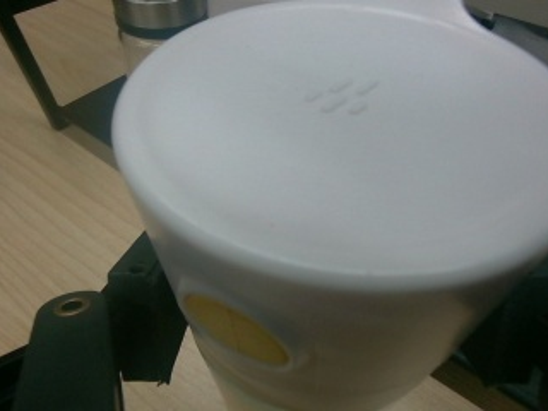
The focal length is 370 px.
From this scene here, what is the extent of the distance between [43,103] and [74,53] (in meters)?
0.12

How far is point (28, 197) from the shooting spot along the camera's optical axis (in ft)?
0.73

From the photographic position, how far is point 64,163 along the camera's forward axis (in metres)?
0.25

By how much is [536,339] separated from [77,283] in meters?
0.19

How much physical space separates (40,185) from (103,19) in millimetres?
269

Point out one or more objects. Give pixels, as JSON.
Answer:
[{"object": "smooth lid", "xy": [350, 163]}]

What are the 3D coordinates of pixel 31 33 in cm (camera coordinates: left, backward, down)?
(24.7, -37.8, -17.5)

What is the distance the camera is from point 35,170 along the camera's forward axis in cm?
24.1

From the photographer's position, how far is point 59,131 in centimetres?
27.3

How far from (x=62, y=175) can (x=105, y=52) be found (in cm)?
18.2

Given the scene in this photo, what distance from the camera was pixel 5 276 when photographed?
185 millimetres

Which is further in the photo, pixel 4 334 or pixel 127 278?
pixel 4 334

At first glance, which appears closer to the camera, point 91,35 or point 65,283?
point 65,283

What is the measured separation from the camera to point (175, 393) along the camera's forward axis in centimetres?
15.9

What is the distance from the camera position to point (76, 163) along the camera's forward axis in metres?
0.25

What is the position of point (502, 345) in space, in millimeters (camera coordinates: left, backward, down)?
(-43, -70, 27)

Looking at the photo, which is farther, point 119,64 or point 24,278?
point 119,64

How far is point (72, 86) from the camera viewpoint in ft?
1.04
